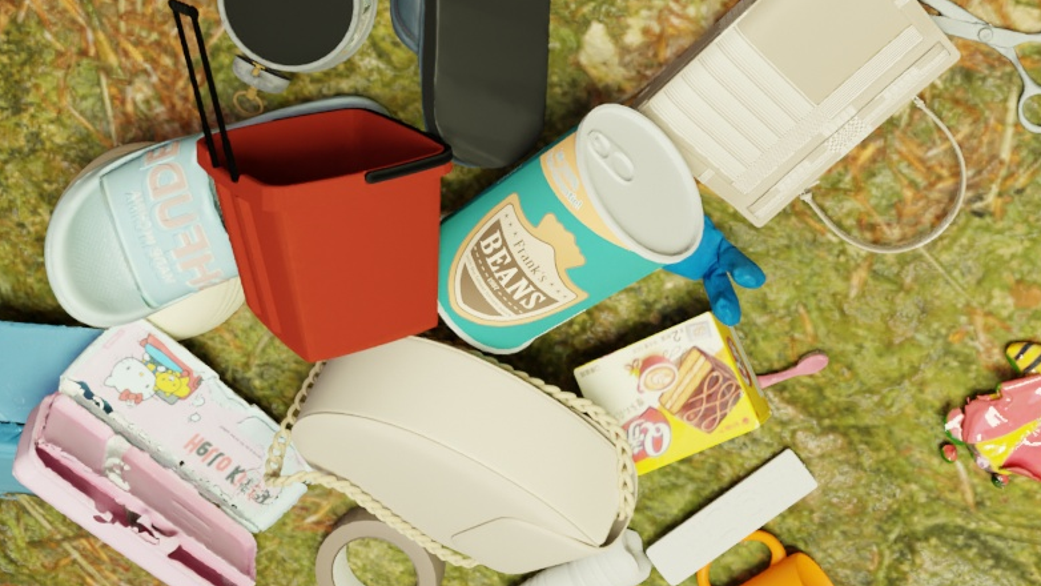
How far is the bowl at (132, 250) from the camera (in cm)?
86.3
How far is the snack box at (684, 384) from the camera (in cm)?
82.5
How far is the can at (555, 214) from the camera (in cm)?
73.7
